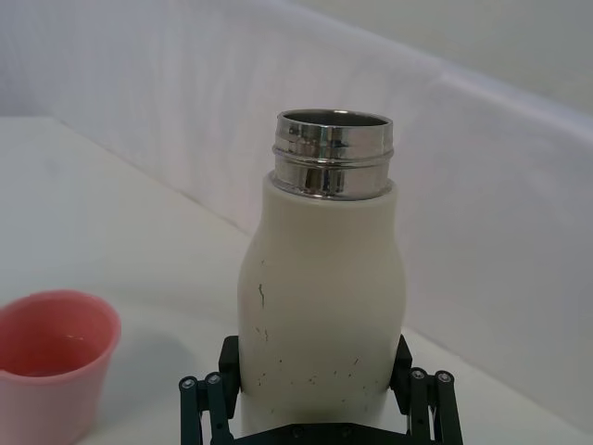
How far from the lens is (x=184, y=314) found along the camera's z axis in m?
0.36

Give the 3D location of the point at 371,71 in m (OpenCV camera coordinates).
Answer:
(0.078, -0.169, 0.393)

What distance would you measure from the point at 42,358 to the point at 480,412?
1.333 ft

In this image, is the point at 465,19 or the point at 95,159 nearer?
the point at 465,19

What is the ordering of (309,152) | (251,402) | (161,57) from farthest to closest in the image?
(161,57)
(251,402)
(309,152)

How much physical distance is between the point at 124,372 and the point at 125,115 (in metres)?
0.42

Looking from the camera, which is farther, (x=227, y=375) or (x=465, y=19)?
(x=465, y=19)

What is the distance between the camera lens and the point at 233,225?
542 mm

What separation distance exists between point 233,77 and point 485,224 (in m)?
0.35

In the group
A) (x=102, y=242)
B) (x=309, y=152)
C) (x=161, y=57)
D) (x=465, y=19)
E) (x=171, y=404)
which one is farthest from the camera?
(x=161, y=57)

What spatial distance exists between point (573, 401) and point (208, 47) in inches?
23.88

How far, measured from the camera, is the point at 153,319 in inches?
13.57

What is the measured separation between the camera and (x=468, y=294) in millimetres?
423

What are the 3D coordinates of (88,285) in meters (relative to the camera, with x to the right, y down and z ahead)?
(-0.206, 0.056, 0.355)

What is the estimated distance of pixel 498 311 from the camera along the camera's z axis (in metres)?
0.41

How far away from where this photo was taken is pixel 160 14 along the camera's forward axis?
48.0cm

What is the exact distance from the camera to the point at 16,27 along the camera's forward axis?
1.979 feet

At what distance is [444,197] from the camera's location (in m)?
0.40

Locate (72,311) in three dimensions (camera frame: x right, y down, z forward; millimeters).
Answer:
(-147, 54, 234)

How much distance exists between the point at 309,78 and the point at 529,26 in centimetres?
22.7

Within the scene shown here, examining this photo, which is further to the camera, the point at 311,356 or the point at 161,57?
the point at 161,57

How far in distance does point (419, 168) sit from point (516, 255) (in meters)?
0.14

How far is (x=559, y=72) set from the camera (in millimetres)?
353
